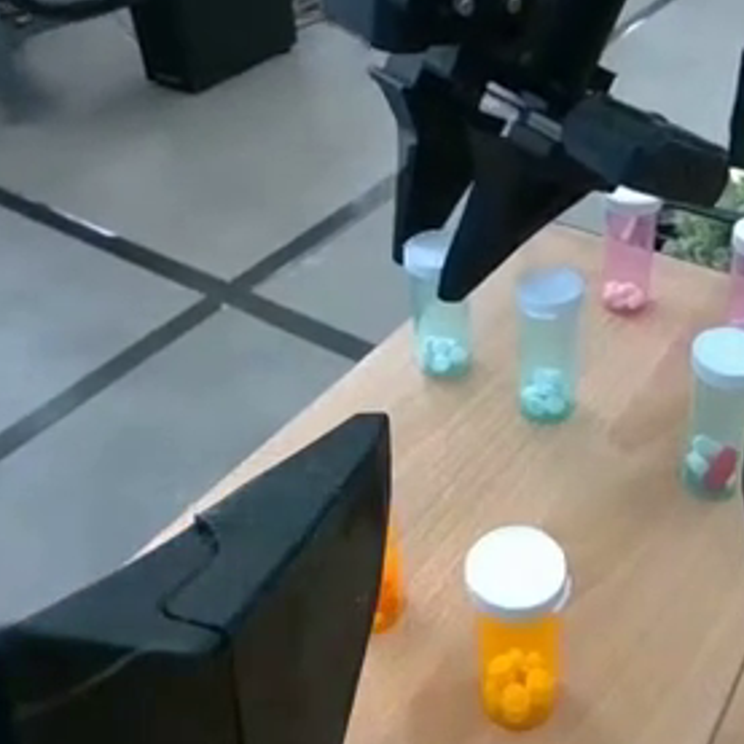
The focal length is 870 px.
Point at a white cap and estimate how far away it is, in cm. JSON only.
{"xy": [514, 565], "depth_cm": 22.7}
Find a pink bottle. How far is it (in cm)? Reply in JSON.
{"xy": [627, 259], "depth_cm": 41.1}
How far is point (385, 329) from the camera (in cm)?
202.6
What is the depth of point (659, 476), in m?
0.331
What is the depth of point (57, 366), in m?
1.937
